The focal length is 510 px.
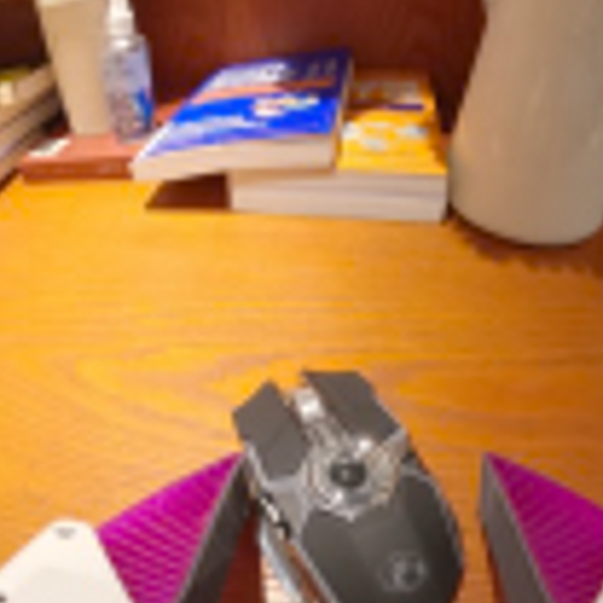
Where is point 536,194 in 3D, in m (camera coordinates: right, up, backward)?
(0.148, 0.067, -0.292)

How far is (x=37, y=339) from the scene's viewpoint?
0.28 metres

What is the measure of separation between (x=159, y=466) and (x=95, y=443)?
0.121ft

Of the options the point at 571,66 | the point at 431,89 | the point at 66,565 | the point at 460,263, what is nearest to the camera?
the point at 66,565

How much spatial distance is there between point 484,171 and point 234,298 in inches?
6.99

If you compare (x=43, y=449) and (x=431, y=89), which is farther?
(x=431, y=89)

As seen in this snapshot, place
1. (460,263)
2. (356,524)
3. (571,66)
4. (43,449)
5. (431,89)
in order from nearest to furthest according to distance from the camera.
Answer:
(356,524)
(43,449)
(571,66)
(460,263)
(431,89)

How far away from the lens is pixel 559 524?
4.17 inches

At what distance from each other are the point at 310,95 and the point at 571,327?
0.26m

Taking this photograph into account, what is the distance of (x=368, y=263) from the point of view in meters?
0.31

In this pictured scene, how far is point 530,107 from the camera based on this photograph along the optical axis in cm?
26.8

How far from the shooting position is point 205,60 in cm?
48.9

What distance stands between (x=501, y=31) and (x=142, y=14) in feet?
1.25

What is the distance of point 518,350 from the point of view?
0.25 meters

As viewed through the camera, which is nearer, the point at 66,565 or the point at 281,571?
the point at 66,565

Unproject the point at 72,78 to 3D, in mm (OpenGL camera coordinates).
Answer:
(-215, 197, -397)

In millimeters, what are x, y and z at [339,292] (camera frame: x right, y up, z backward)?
(22, 5, -294)

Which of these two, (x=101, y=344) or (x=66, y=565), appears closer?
(x=66, y=565)

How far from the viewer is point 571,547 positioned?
0.10 metres

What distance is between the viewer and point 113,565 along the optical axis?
0.311ft

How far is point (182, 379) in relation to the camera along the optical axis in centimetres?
25.2

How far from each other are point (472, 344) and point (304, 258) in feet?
0.39

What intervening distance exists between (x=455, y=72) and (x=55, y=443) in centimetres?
47.0
